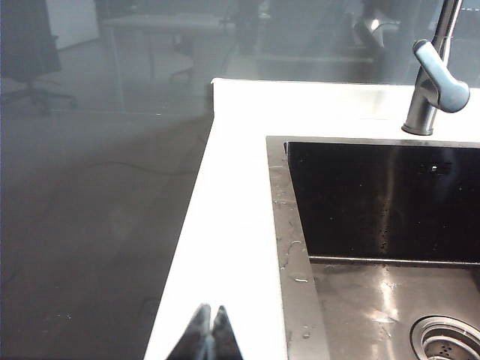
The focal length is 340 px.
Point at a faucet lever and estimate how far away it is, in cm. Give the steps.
Location: (442, 71)
Opposite edges: (415, 56), (461, 109)
Apparent span = √((461 − 415)² + (109 − 56)²) = 70 px
Real span ≈ 9.6 cm
Depth = focal length × real span / apparent span = 340 × 9.6 / 70 = 46.6 cm
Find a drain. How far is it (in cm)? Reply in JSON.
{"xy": [450, 341], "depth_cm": 44.8}
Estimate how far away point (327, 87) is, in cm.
58.1
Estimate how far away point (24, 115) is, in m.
0.615
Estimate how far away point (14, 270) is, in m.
0.787
